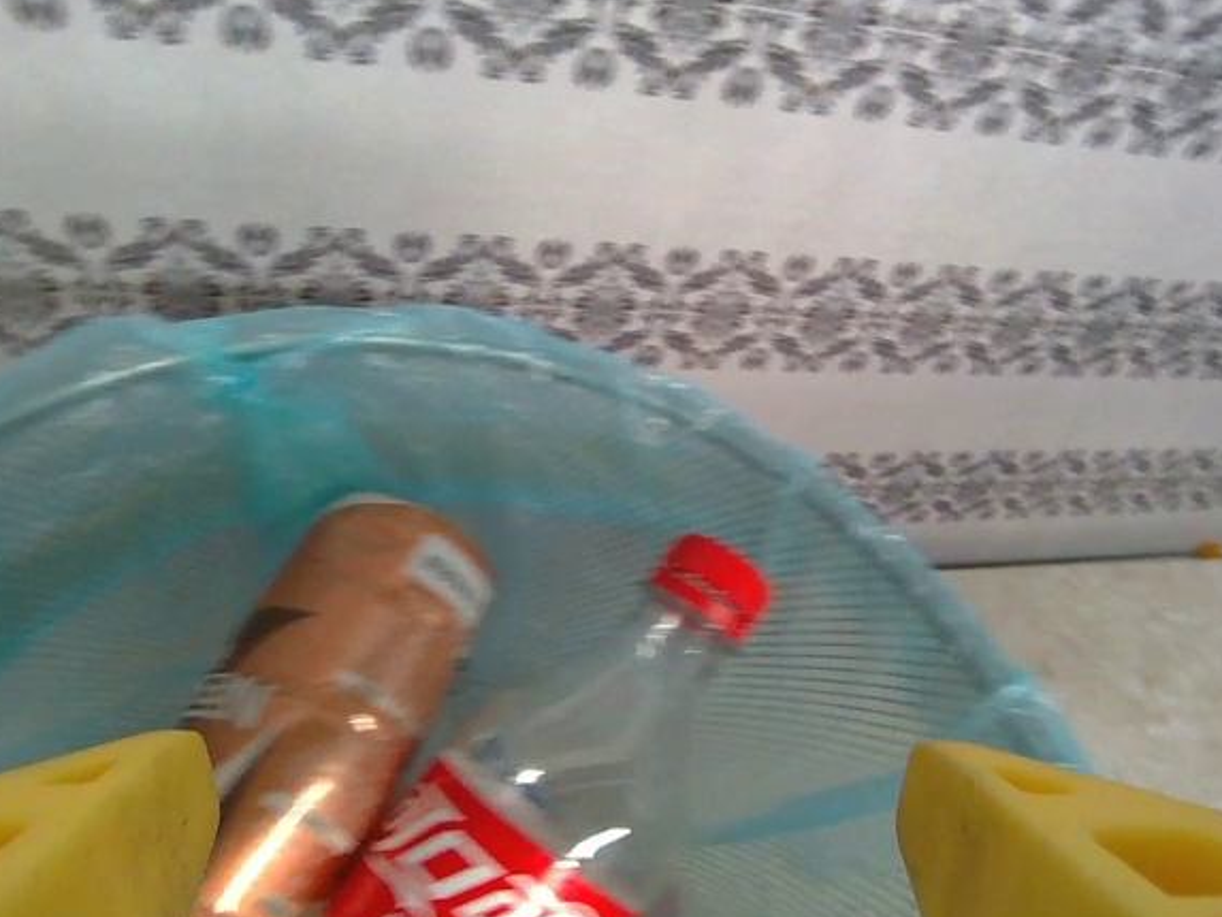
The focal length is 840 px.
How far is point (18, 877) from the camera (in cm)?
6.2
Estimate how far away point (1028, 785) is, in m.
0.079
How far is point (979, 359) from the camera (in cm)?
46.8
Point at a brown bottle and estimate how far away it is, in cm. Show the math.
Position in the image: (312, 717)
Edge pixels: (204, 684), (390, 793)
Apparent span = sqrt((390 - 204)^2 + (793 - 684)^2) = 216 px
Real span ≈ 5.4 cm
Distance from the camera = focal length * real span / apparent span = 840 * 5.4 / 216 = 21.0 cm
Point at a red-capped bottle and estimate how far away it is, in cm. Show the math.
Position in the image: (519, 862)
Edge pixels: (469, 738), (661, 887)
Apparent span = sqrt((661 - 469)^2 + (887 - 738)^2) = 243 px
Real span ≈ 5.7 cm
Distance from the camera = focal length * real span / apparent span = 840 * 5.7 / 243 = 19.7 cm
